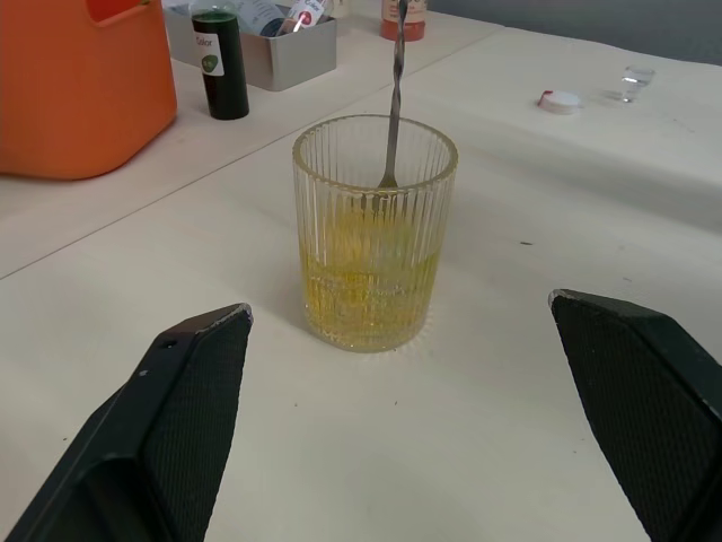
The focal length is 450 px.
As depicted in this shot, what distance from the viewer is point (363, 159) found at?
21.0 centimetres

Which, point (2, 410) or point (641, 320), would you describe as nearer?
point (641, 320)

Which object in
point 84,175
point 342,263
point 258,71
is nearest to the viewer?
point 342,263

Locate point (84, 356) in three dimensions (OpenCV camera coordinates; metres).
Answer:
(-0.135, 0.042, 0.214)

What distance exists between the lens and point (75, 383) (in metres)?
0.203

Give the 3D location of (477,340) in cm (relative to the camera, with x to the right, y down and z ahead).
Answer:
(6.0, 3.6, 22.6)

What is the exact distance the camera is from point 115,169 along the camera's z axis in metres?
0.346

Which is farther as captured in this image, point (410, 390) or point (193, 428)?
point (410, 390)

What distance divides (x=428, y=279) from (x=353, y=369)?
5.6 cm

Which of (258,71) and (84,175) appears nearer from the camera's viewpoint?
(84,175)

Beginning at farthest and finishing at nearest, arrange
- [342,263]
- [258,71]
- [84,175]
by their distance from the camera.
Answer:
[258,71]
[84,175]
[342,263]

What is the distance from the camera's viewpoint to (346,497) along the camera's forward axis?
16.7 cm

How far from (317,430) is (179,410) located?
0.132 meters

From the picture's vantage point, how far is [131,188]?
0.328 meters

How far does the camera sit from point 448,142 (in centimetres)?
18.8

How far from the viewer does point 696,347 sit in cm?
6.8

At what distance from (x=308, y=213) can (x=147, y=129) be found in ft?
0.827

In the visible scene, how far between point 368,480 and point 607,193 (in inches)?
10.98

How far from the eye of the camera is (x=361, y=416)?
19.4 cm

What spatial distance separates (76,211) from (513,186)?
316 mm

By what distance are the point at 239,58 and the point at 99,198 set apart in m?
0.169

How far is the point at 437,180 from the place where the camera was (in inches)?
6.52

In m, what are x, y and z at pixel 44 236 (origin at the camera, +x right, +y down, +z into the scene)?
(-0.206, -0.021, 0.285)
